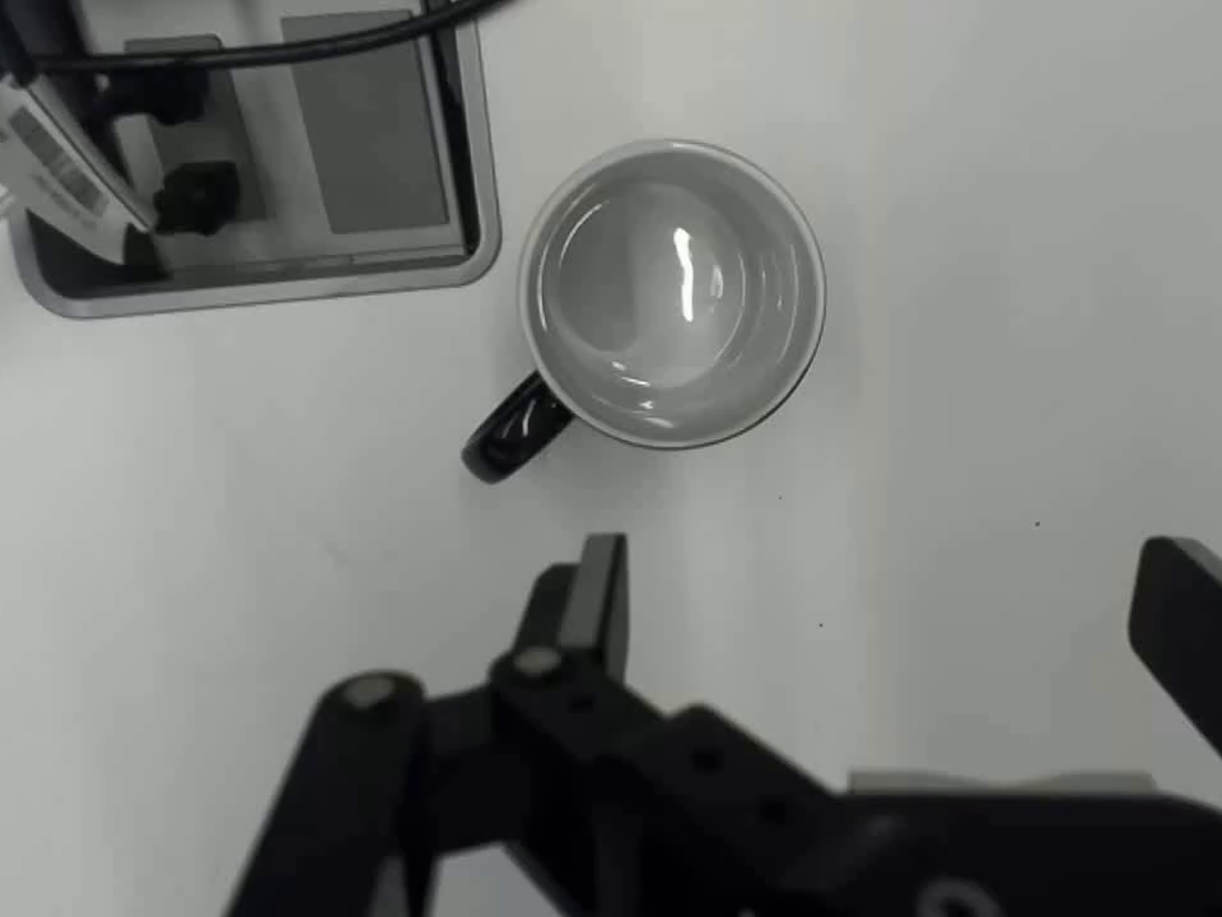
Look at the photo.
range to the silver-rimmed rectangular socket well (inches)	13
the glossy black loop handle distance to camera (inches)	10
